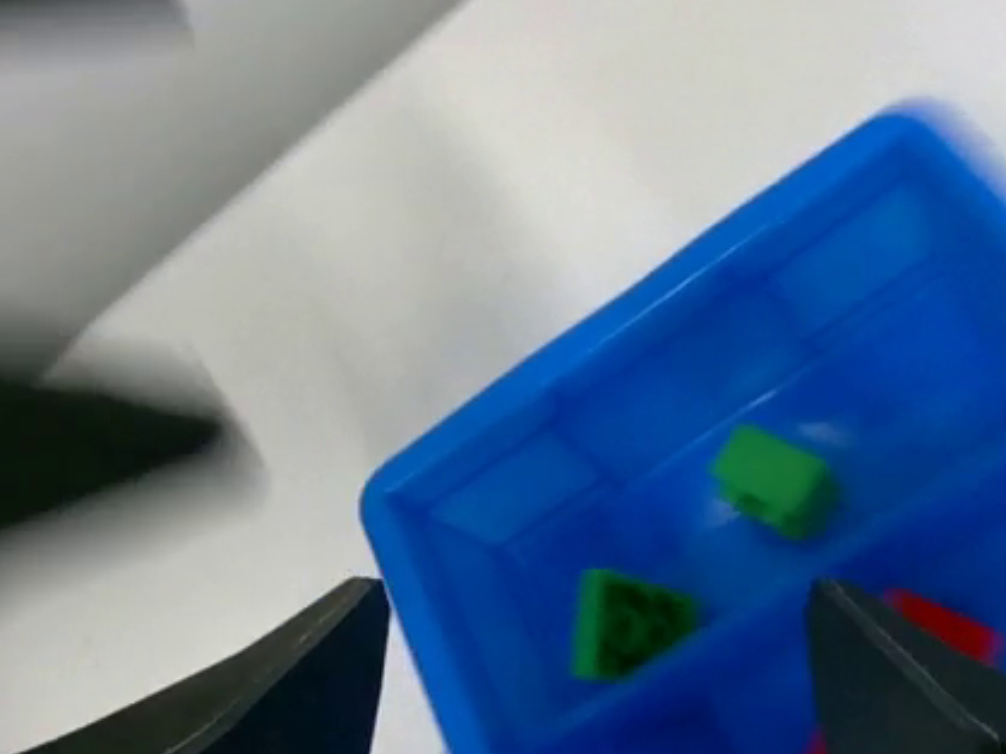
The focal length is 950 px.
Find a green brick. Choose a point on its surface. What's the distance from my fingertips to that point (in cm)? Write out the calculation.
Where the fingertips would meet: pixel (595, 603), depth: about 14.9 cm
Green brick: pixel (783, 488), depth: about 29.4 cm
Forward = object depth - fingertip depth = 29.4 - 14.9 = 14.5 cm
Right of the fingertips: about 5.6 cm
Down from the fingertips: about -1.4 cm
Total distance = sqrt(forward^2 + right^2 + down^2) = sqrt(14.5^2 + 5.6^2 + (-1.4)^2) = 15.6 cm
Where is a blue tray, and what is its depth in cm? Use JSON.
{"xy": [870, 310], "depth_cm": 32.7}
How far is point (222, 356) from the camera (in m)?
0.47
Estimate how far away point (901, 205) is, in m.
0.29
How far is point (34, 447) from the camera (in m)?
0.09
